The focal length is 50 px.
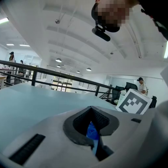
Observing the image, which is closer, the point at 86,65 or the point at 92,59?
the point at 92,59

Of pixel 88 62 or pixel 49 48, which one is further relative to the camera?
pixel 88 62

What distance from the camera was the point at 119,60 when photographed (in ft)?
12.505

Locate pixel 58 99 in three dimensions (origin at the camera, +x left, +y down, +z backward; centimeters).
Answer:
(22.4, 14.6, -40.0)

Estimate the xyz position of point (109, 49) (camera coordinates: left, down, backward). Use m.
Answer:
(-2.054, -2.667, -3.170)

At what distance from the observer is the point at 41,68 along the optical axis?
0.619 meters

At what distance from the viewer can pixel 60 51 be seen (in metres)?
4.219

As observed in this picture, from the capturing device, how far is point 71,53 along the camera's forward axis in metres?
4.742

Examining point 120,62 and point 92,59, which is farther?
point 92,59

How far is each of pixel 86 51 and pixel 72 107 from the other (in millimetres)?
4987

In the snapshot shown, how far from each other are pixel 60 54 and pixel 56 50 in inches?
30.55

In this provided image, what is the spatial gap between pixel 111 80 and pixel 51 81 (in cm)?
796.6

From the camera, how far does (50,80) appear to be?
19.747 ft

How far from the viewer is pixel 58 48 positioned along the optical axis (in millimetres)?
3777

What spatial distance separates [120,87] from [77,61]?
5930 mm

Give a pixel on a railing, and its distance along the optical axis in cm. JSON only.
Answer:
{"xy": [57, 73], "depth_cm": 75.9}

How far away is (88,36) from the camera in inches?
96.82

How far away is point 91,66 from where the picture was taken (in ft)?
21.947
